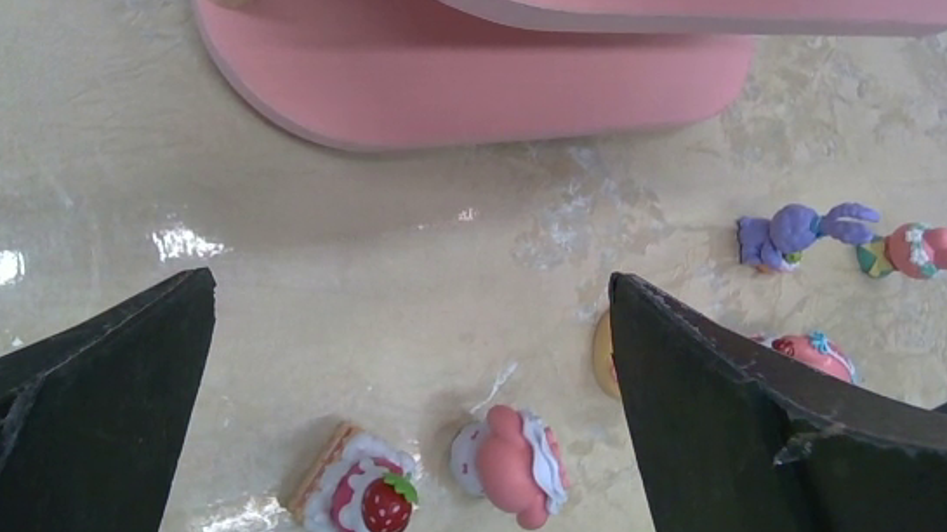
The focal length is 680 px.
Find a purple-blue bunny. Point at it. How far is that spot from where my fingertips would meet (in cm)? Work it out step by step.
Where the fingertips would meet: pixel (408, 284), depth ≈ 14.8 cm
Purple-blue bunny: pixel (772, 244), depth ≈ 47.0 cm
Forward = object depth - fingertip depth = 47.0 - 14.8 = 32.2 cm
Right of the fingertips ≈ 23.6 cm
Down from the fingertips ≈ 2.6 cm
Distance = sqrt(forward^2 + right^2 + down^2) = sqrt(32.2^2 + 23.6^2 + 2.6^2) = 40.0 cm
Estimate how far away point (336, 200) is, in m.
0.365
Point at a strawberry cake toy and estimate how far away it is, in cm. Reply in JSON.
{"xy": [355, 498], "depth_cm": 28.4}
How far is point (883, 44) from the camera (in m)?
0.634
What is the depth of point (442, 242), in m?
0.387
